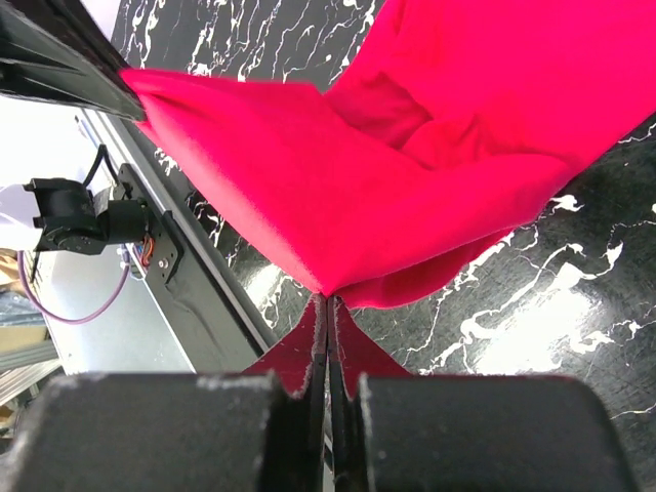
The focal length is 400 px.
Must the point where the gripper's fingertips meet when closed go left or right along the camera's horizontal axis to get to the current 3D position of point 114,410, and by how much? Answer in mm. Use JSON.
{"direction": "left", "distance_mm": 16}

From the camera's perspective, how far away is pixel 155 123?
0.224m

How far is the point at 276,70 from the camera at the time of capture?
406 millimetres

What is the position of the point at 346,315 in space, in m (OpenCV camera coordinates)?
(0.004, 0.019, 0.121)

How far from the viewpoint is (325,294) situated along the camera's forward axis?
14.6 cm

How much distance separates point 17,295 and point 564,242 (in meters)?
2.006

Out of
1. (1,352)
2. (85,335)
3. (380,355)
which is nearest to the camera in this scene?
(380,355)

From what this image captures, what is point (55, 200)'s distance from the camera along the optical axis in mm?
470

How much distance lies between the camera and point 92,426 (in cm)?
3.1

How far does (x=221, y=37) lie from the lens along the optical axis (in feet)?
1.491

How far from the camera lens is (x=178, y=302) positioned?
55.8 centimetres

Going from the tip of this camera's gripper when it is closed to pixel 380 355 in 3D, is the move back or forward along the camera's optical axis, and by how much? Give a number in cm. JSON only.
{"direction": "back", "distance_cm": 6.0}

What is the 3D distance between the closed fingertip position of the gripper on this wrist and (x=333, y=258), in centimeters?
2.1

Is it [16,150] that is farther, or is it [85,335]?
[85,335]

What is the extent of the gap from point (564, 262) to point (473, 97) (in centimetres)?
12.5

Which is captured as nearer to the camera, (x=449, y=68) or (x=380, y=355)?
(x=380, y=355)

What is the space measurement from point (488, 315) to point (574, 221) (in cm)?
8.7

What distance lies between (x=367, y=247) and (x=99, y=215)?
0.477 metres

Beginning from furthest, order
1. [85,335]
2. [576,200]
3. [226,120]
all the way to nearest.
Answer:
[85,335] → [576,200] → [226,120]

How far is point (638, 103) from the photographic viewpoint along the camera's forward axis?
0.222 meters

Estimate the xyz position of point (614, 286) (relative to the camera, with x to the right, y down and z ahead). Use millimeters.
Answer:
(174, 22, 245)

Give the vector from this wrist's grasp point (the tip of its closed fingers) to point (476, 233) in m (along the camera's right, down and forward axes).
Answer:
(0.075, -0.028, 0.054)

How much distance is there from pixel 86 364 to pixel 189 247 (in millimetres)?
476

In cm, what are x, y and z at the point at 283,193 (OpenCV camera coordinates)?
(-2.3, -2.7, 18.8)

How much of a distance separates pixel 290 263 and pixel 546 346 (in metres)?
0.205

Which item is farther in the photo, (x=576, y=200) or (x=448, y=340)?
(x=448, y=340)

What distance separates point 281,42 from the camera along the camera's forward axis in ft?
1.308
